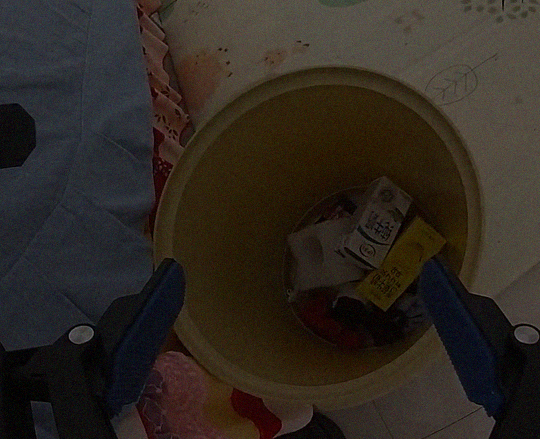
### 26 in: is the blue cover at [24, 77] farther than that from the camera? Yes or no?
No.

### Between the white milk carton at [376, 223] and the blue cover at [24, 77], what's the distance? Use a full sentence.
The straight-line distance between the white milk carton at [376, 223] and the blue cover at [24, 77] is 16.8 in.

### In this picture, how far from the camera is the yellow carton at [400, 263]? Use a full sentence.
The depth of the yellow carton at [400, 263] is 16.9 in.

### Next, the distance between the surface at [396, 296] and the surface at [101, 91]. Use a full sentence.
In the real scene, the surface at [396, 296] and the surface at [101, 91] are separated by 17.3 in, point to point.

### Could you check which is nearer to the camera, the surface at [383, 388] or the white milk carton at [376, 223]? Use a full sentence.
Depth-wise, of the surface at [383, 388] and the white milk carton at [376, 223], the nearer is the surface at [383, 388].

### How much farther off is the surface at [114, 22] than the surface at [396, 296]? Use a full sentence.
The extra depth of the surface at [114, 22] over the surface at [396, 296] is 3.2 in.

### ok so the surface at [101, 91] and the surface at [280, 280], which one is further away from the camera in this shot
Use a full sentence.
Between the surface at [101, 91] and the surface at [280, 280], the greater distance from the camera belongs to the surface at [280, 280].

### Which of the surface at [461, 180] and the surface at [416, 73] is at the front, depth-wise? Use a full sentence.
Of the two, the surface at [461, 180] and the surface at [416, 73], the one nearest the camera is the surface at [461, 180].

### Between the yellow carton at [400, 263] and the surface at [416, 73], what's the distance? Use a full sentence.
The real-world distance between the yellow carton at [400, 263] and the surface at [416, 73] is approximately 13.6 in.

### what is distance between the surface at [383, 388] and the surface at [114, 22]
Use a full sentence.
Measured in 3D, the distance from the surface at [383, 388] to the surface at [114, 22] is 24.9 in.

